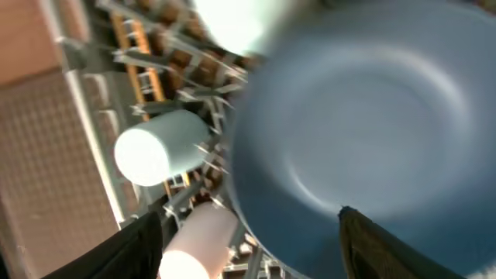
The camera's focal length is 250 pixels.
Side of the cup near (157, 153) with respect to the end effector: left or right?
left

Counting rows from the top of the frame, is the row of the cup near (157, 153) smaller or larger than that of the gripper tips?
smaller

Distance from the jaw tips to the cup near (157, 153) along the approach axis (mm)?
129

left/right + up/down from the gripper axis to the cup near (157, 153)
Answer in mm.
left: 81 and down: 36

